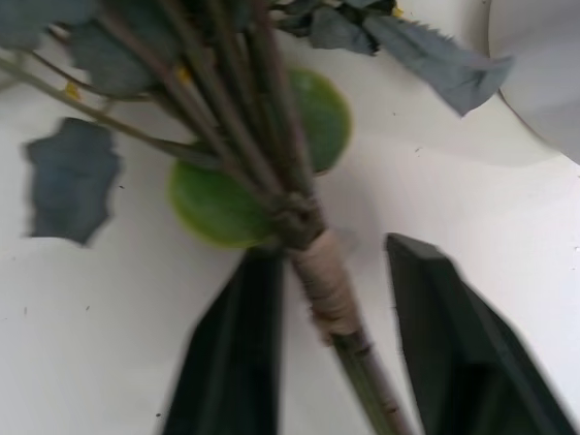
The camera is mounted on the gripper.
Query: closer to camera: point (x=403, y=246) or point (x=528, y=181)?
Result: point (x=403, y=246)
Query: In this photo, does point (x=186, y=66) lie less than 20 cm from the point the shot was taken from? Reply YES or NO.
Result: YES
Query: Let me know the depth of point (x=104, y=371). Report lengths in cm.
Result: 10.4 cm
Query: please estimate depth for point (x=154, y=358)
Report lengths in cm.
Result: 10.5 cm
